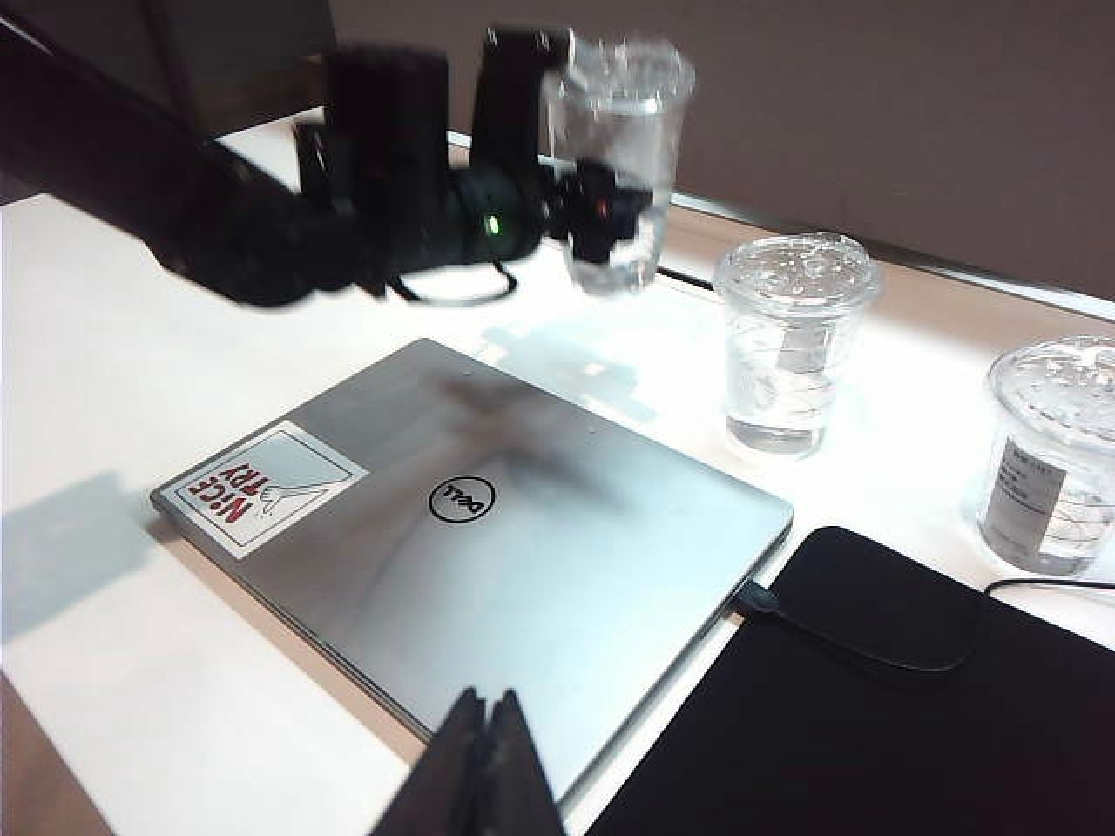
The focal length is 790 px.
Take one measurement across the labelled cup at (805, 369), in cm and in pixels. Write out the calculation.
Physical size ≈ 13.6 cm
Opposite edges: (792, 235), (814, 446)
Apparent size = sqrt((814 - 792)^2 + (446 - 235)^2) = 212 px
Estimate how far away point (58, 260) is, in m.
0.812
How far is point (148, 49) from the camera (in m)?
2.371
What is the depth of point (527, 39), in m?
0.425
